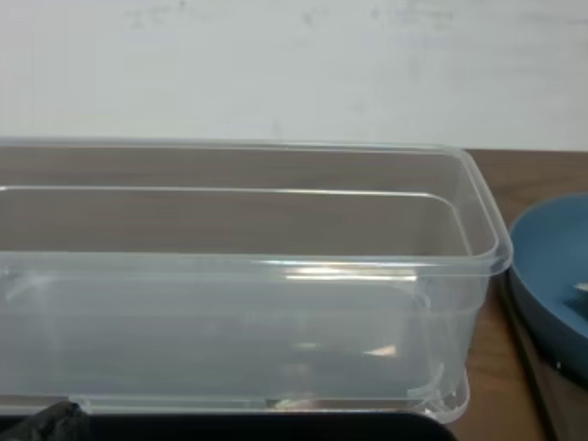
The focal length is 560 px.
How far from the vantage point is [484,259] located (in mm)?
240

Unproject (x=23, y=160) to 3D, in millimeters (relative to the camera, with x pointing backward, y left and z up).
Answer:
(-377, 173, 39)

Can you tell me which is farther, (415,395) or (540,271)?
(540,271)

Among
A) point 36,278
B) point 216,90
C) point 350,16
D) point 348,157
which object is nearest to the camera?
point 36,278

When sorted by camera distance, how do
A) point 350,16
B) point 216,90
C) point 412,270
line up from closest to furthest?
point 412,270
point 350,16
point 216,90

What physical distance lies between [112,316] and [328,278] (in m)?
0.108

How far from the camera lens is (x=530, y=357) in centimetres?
32.1

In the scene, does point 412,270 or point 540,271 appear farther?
point 540,271

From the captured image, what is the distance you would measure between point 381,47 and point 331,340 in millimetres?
376

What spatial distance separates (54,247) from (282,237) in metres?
0.162

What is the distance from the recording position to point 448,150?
0.342m

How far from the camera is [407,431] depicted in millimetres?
248

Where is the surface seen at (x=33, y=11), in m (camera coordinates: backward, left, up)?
(-0.570, 0.252, 0.204)

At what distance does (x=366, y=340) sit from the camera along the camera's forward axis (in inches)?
10.76

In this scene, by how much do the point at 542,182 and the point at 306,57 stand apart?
10.56 inches

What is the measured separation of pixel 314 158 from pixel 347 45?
24.9 centimetres

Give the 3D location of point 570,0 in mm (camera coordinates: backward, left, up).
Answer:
(-523, -270, 215)

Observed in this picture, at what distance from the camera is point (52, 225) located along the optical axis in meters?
0.401

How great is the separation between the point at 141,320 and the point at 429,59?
41.5 centimetres

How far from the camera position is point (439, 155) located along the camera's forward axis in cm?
34.2

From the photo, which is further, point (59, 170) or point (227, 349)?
point (59, 170)

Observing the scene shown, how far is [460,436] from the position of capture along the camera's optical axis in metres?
0.284

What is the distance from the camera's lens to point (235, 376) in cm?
29.7
